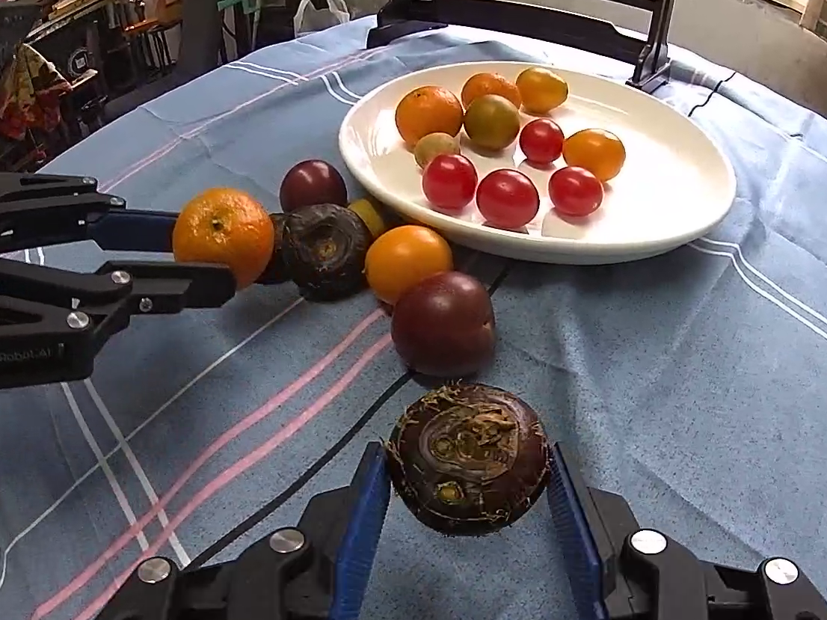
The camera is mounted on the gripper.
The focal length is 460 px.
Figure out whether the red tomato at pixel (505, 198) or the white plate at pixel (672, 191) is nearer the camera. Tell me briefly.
The closer one is the red tomato.
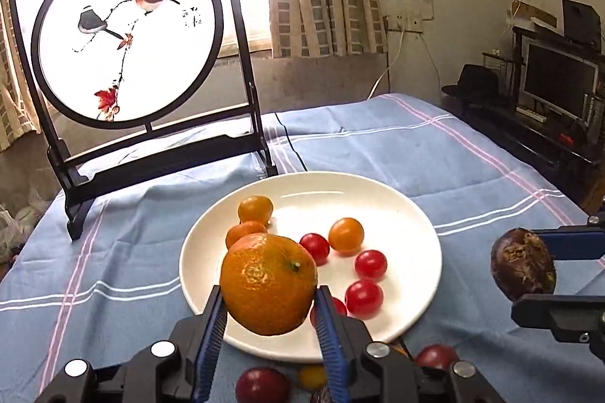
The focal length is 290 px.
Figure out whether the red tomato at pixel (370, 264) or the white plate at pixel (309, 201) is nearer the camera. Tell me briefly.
The closer one is the red tomato.
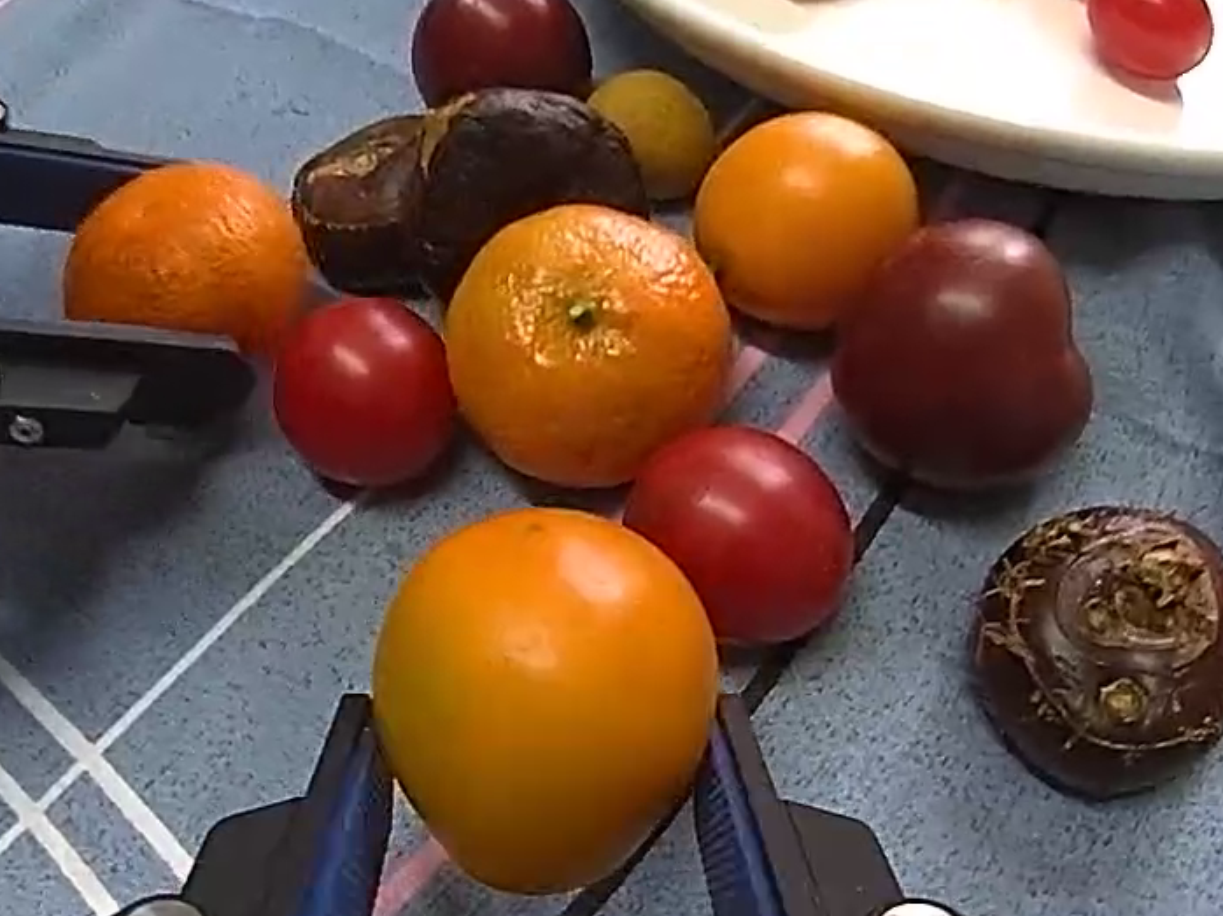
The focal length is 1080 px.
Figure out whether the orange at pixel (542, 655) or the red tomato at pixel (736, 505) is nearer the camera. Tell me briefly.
The closer one is the orange.
